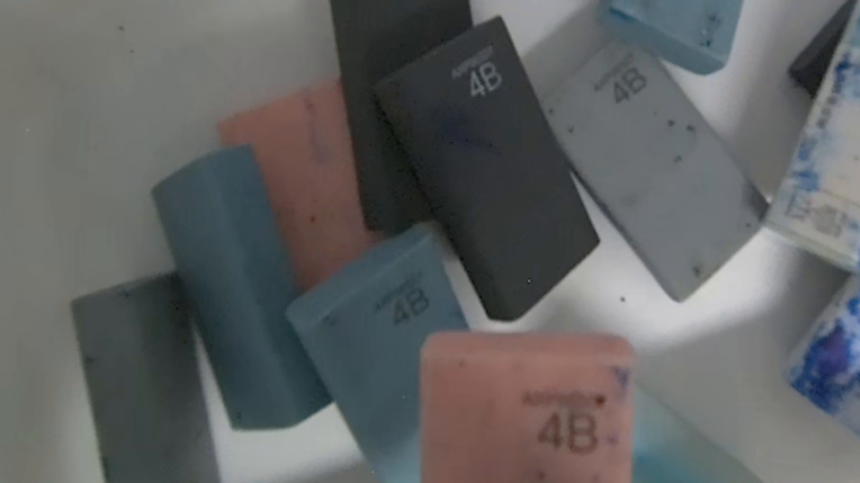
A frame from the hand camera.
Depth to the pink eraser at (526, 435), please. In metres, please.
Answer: I'd say 0.084 m.
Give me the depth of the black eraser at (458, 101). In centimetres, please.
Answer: The depth is 12.4 cm.
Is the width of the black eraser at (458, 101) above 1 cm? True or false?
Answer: true
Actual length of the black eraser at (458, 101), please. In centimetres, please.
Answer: My estimate is 4.2 cm.
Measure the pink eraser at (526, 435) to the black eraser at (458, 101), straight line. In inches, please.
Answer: I'd say 2.2 in.
